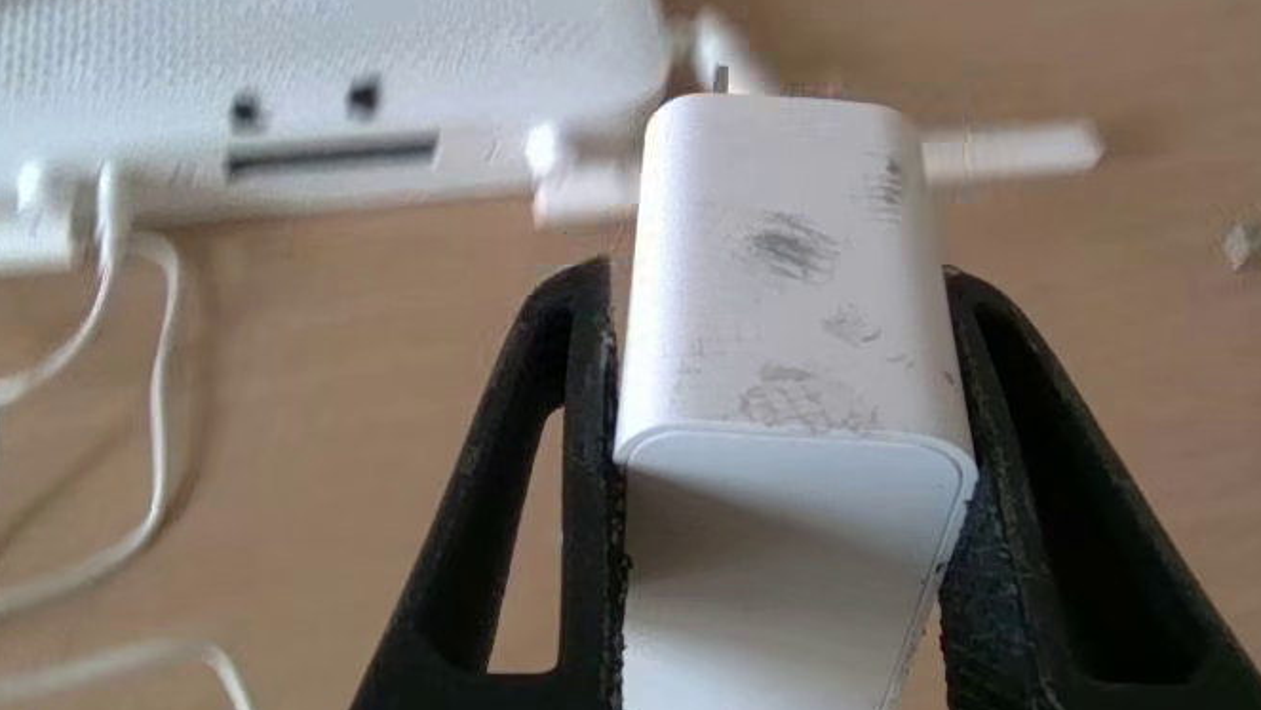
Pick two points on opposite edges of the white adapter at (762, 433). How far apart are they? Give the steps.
Real span ≈ 2.6 cm
Edges: (617, 433), (969, 433)
Span in the image = 969 − 617 = 352 px
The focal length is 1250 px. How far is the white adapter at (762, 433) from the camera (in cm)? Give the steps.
Depth = focal length × real span ÷ span in the image = 1250 × 2.6 ÷ 352 = 9.2 cm
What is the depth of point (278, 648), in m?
0.302
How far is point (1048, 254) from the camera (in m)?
0.388
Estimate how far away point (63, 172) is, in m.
0.332
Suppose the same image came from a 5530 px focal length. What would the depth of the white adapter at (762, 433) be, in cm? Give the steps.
Depth = focal length × real span ÷ span in the image = 5530 × 2.6 ÷ 352 = 40.8 cm
